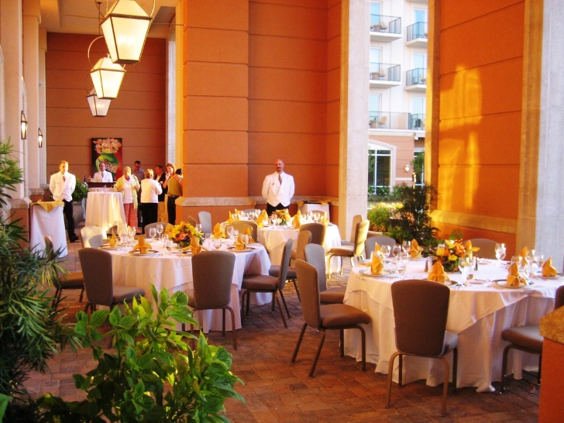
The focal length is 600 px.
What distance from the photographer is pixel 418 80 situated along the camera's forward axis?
3165 cm

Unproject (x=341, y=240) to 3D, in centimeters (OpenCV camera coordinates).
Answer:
(99, 49, 1001)

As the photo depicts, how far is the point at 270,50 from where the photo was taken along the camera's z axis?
11.2 m

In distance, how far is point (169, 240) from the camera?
639cm

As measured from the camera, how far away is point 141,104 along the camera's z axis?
19.1m

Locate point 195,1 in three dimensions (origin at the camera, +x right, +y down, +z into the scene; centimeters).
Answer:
(-151, -366, 1039)

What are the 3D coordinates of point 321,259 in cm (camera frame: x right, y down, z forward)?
(37, 46, 568)

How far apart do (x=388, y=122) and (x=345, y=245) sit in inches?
956

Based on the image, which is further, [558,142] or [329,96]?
[329,96]

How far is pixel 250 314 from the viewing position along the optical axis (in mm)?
6814

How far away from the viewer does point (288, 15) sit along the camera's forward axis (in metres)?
11.3

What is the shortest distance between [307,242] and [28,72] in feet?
33.0

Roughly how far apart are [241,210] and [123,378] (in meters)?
8.78

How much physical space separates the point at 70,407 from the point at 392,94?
31801 mm

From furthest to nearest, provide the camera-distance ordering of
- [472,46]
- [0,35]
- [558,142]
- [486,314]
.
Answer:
[0,35]
[472,46]
[558,142]
[486,314]

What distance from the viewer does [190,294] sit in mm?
5634

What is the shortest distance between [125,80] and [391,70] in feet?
55.6

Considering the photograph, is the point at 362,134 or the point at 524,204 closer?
the point at 524,204

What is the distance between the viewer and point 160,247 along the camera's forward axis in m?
6.40

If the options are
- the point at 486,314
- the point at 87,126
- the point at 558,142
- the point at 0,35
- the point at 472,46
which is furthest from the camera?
the point at 87,126

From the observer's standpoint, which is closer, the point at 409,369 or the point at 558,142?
the point at 409,369

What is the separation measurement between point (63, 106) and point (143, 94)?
247cm

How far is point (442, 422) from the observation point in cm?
383
